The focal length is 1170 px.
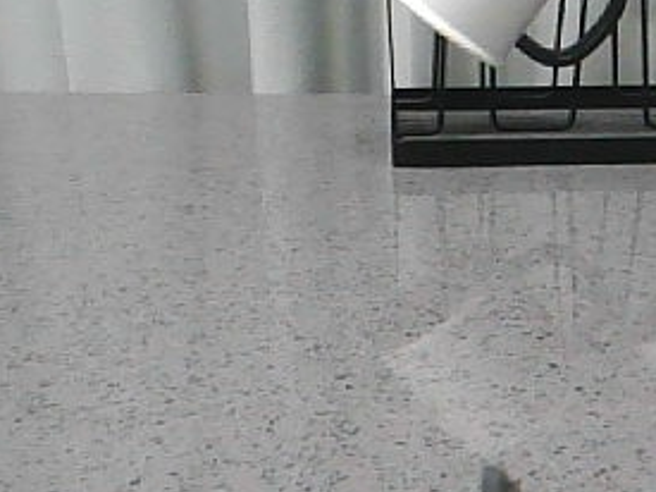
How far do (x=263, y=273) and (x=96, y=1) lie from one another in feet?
1.222

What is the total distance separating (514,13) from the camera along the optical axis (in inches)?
21.53

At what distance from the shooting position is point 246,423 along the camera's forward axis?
13.44 inches

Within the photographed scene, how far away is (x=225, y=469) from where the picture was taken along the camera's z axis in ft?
1.044

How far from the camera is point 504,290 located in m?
0.433

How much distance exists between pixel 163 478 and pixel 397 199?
10.11 inches

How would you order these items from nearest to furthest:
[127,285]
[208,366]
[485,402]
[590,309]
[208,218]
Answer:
[485,402] < [208,366] < [590,309] < [127,285] < [208,218]

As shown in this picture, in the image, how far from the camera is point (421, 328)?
1.323 feet

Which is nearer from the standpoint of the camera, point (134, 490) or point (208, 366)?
point (134, 490)

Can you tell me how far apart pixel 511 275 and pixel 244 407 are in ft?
0.453

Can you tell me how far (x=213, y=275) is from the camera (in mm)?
462

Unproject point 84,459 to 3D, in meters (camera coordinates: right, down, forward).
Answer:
(-0.066, 0.058, 0.327)

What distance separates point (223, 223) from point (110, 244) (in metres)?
0.049

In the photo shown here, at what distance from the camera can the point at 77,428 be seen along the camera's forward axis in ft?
1.136

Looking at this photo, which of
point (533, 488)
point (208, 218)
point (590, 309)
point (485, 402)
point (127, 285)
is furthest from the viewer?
point (208, 218)

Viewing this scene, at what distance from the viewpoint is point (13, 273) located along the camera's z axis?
0.475 metres

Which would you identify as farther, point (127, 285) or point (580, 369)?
point (127, 285)

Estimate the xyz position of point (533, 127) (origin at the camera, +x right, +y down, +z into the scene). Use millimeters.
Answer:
(118, -68, 668)

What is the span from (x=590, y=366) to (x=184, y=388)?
0.419ft

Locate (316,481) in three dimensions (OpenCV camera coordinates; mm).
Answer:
(-3, 62, 308)

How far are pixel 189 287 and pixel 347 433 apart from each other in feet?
0.449

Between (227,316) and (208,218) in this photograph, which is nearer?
(227,316)

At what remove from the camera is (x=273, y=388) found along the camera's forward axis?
0.364 meters
